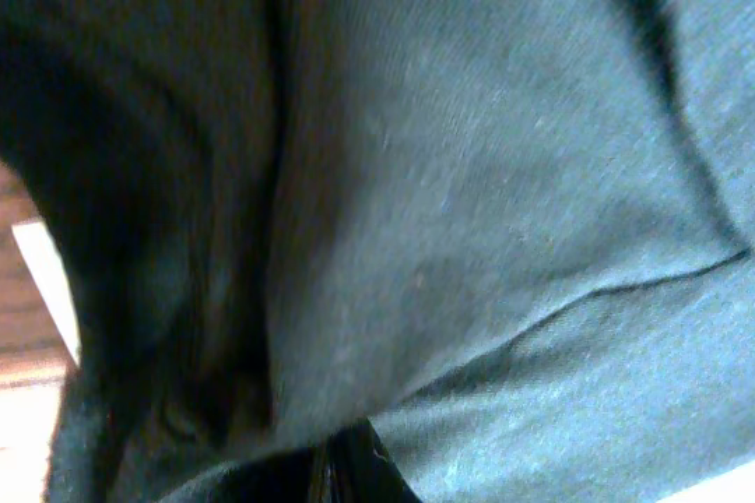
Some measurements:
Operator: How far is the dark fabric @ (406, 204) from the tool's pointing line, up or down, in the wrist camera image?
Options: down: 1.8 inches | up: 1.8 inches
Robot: up: 1.8 inches
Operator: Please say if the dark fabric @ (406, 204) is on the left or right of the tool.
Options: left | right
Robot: right
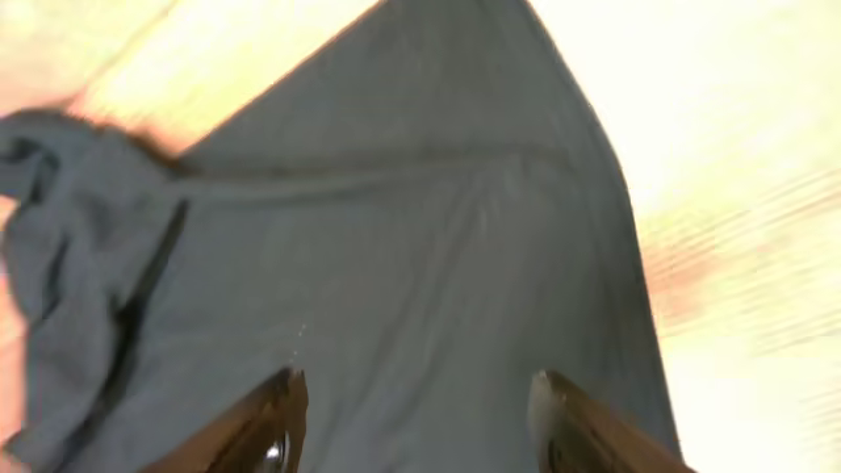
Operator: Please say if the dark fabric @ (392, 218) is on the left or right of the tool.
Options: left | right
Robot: left
